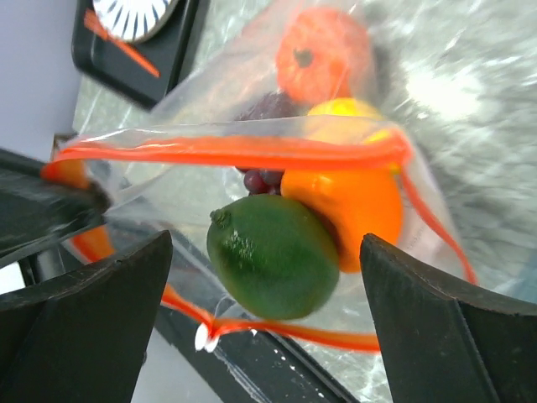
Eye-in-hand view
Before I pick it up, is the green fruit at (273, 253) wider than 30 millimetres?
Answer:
yes
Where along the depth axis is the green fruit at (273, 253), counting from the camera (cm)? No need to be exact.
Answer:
16 centimetres
